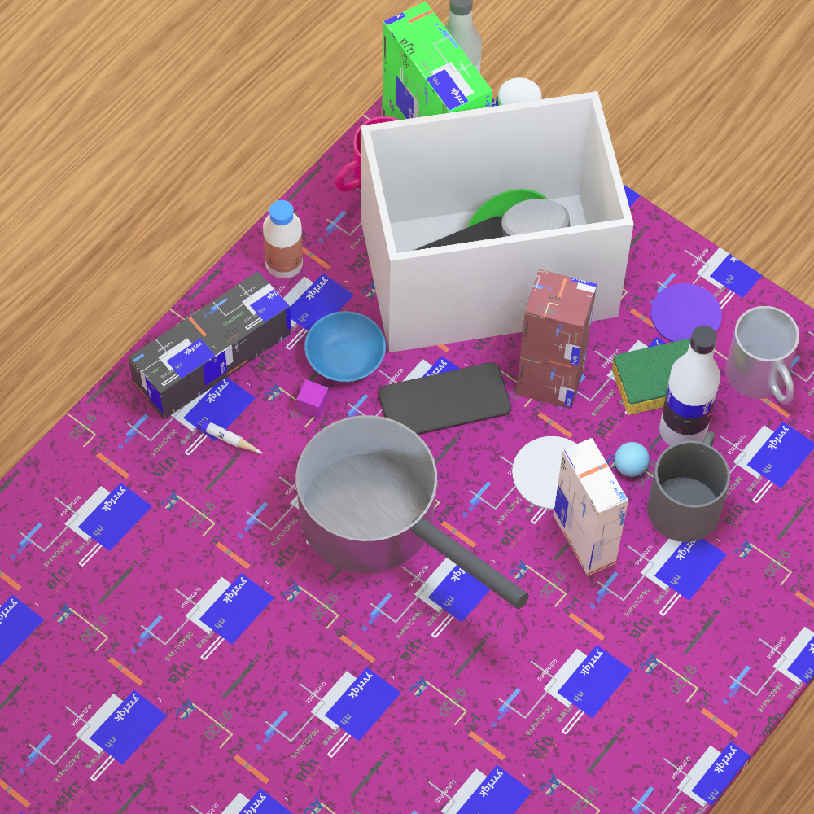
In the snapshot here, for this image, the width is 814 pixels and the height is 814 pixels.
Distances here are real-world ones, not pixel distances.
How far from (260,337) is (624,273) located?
0.465 m

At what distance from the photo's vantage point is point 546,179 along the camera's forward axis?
3.334 meters

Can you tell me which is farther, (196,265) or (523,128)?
(196,265)

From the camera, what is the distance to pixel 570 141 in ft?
10.715

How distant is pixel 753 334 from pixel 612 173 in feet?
0.961

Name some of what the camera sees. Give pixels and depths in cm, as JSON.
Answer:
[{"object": "block", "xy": [312, 399], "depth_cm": 319.6}, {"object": "box", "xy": [555, 338], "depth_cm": 309.0}]

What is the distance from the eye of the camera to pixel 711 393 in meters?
3.089

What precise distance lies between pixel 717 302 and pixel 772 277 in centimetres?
86.6

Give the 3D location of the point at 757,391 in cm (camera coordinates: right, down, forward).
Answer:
(44.1, -1.9, 322.4)

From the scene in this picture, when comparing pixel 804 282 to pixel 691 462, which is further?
pixel 804 282

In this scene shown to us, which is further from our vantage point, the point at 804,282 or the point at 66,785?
the point at 804,282

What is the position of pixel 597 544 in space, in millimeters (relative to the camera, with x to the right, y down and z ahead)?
(227, 163, 3046)

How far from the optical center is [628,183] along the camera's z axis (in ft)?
13.871

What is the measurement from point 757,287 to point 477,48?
478 mm

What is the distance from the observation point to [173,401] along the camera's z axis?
3.194 metres

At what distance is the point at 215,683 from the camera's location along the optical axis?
304.4 cm

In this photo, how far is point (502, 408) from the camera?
321.9 cm

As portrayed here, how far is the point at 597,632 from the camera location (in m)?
3.082
